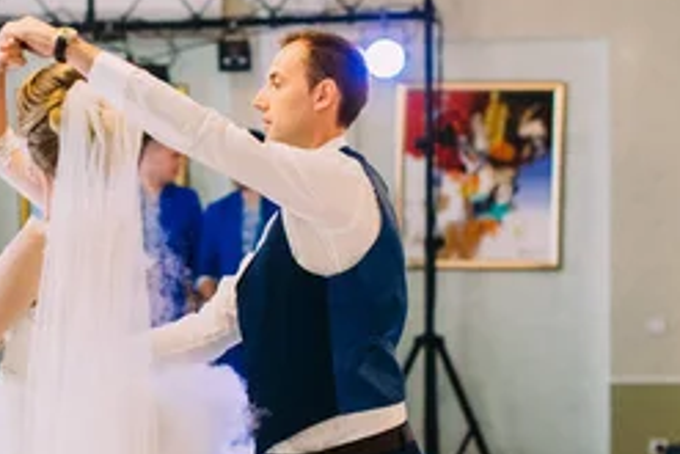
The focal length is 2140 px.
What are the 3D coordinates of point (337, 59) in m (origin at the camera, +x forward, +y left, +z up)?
(3.76, 0.01, 0.29)

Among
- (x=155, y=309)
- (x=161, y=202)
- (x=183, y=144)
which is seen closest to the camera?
(x=183, y=144)

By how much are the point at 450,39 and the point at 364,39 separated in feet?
1.46

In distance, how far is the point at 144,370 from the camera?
12.1ft

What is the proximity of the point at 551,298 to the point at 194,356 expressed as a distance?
6061 mm

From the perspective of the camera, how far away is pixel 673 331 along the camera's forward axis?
31.9ft

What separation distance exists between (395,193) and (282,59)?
5.91 metres

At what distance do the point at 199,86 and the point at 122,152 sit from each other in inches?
239

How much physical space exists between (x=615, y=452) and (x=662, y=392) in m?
0.34

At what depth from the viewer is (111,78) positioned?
11.2ft

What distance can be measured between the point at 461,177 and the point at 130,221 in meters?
6.16

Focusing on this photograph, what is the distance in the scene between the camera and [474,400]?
981cm

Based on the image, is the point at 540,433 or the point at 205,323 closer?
the point at 205,323

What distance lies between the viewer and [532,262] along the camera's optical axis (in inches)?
384

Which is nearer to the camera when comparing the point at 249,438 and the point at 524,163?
the point at 249,438

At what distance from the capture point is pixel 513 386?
9814 millimetres

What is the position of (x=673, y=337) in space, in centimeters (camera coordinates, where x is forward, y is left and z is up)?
(972, -149, -50)

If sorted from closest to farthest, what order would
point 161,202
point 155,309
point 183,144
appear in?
point 183,144, point 155,309, point 161,202

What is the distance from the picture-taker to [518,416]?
9827 millimetres

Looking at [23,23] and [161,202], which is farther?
[161,202]

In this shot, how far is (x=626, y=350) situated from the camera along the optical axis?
9719 mm

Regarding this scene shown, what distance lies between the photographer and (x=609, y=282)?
31.9ft

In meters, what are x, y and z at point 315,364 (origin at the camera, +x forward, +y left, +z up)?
(3.78, 0.04, -0.24)
